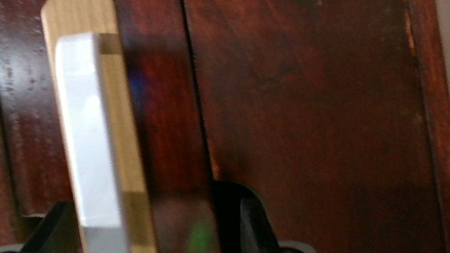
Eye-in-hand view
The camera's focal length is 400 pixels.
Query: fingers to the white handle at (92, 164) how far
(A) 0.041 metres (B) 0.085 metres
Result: A
